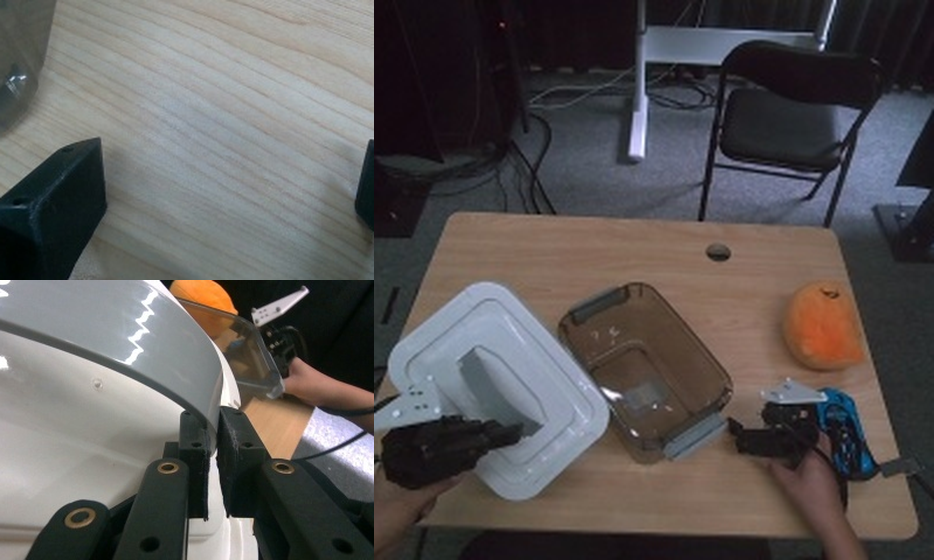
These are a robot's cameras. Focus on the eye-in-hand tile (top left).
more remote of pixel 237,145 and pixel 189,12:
Pixel 189,12
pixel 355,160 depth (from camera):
106 millimeters
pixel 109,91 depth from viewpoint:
124 millimeters
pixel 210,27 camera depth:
138 millimeters
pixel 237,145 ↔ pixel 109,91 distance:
53 millimeters
